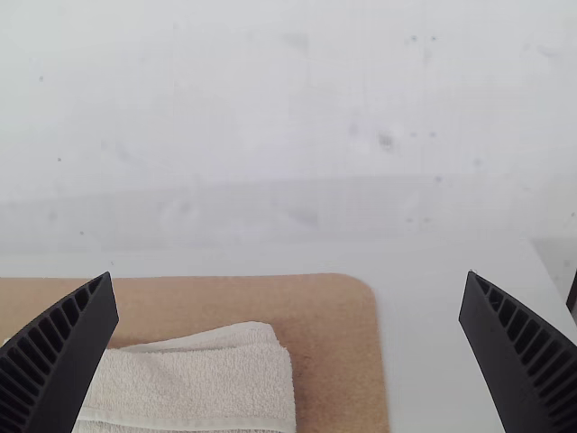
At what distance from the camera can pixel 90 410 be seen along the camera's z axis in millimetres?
297

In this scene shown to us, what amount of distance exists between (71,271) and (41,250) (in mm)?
463

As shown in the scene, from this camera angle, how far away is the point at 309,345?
0.380 m

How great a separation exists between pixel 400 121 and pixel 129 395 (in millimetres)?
538

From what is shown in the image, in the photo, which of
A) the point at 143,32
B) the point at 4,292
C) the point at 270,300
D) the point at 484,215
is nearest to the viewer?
the point at 270,300

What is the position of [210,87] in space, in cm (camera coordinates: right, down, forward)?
(-12.0, -19.9, 67.5)

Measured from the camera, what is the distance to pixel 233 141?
28.54 inches

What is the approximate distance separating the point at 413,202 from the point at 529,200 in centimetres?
21.3

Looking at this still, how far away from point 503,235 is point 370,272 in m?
0.159

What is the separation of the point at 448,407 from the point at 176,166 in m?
0.572

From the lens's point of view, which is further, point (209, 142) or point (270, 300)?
point (209, 142)

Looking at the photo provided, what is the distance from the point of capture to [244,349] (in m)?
0.337

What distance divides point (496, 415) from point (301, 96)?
1.676 ft

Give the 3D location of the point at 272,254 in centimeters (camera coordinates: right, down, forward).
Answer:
(-2.2, 2.7, 48.9)

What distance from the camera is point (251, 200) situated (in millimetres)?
786

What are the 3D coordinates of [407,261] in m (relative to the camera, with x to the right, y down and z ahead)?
(0.107, 0.032, 0.464)

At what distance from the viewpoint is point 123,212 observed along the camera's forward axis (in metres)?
0.809

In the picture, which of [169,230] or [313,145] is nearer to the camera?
[313,145]

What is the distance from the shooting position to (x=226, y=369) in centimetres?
32.4

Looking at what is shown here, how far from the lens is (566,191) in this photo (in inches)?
29.39

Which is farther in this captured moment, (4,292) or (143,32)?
(143,32)

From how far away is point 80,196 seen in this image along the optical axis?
0.791 m

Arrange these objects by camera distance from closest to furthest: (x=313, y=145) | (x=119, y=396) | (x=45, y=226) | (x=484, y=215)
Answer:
(x=119, y=396) < (x=313, y=145) < (x=484, y=215) < (x=45, y=226)
